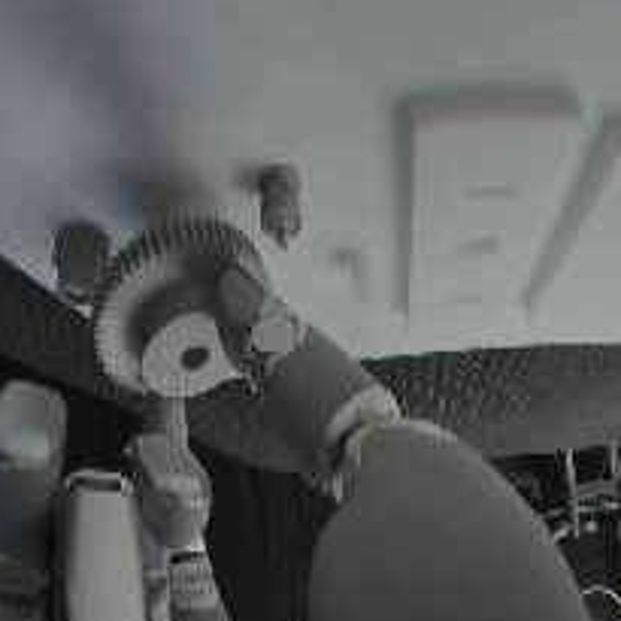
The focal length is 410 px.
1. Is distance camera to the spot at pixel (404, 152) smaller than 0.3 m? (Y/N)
Y
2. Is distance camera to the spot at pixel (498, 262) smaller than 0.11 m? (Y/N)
N
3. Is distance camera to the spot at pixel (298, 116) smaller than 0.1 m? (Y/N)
N
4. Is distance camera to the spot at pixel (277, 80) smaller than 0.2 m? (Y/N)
Y
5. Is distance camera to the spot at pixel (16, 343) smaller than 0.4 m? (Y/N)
Y
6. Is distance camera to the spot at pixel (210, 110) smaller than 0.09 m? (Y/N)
N
